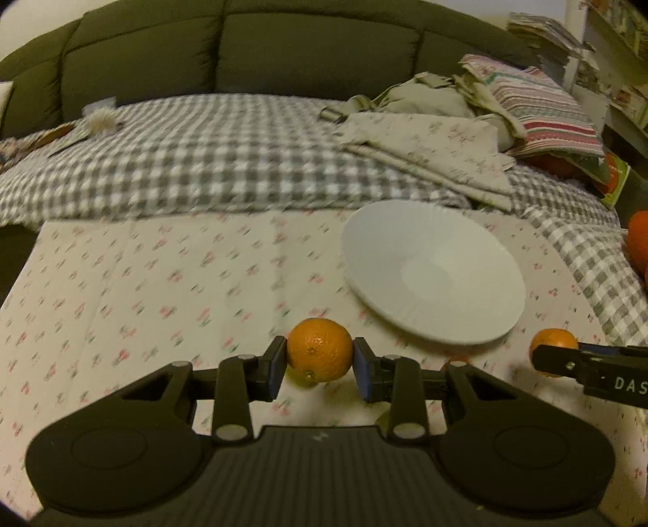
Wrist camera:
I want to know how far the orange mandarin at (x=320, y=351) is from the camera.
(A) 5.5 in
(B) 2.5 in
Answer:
A
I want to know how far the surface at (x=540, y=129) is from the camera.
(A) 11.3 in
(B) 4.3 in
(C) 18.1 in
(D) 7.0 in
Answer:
C
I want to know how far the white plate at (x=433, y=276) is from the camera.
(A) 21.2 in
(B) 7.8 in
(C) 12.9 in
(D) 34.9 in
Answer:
C
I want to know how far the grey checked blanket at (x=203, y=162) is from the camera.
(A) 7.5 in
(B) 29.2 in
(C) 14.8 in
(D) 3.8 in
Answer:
C
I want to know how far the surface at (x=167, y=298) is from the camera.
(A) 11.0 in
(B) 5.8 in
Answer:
A
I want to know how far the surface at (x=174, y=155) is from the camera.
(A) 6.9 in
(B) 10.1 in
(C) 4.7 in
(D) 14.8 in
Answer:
D
